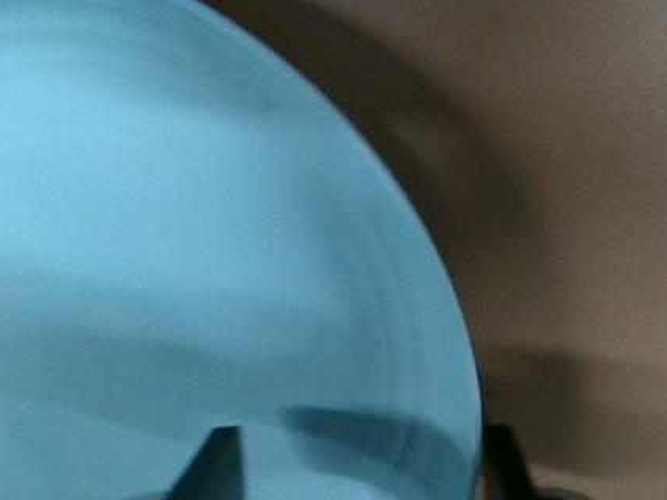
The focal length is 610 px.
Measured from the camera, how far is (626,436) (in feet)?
0.48

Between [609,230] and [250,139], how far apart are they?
0.268ft

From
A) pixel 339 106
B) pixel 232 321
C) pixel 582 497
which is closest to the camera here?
pixel 582 497

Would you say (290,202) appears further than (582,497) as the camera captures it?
Yes

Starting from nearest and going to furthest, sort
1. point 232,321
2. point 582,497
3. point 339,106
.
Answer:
point 582,497 → point 339,106 → point 232,321

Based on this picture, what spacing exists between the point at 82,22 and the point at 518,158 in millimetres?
97

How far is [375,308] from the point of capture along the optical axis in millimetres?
143

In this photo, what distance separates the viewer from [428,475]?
148 millimetres

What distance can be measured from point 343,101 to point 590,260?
0.215 feet

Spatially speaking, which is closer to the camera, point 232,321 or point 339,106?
point 339,106

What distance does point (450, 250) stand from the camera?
141 mm

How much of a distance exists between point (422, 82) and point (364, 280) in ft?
0.15

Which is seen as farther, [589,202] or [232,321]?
[232,321]

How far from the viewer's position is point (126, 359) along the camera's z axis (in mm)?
177

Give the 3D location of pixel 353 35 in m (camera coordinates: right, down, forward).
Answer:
(0.004, -0.045, 0.127)

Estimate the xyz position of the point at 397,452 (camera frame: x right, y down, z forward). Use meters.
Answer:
(0.016, 0.051, 0.154)

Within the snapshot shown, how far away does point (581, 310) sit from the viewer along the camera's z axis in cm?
13.6

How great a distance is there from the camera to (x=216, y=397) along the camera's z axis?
0.17 meters

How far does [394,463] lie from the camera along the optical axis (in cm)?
15.6

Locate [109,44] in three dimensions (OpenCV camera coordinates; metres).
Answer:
(-0.048, -0.044, 0.135)

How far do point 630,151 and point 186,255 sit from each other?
10.7cm

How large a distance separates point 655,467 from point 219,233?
12.3 cm

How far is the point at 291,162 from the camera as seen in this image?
0.445ft
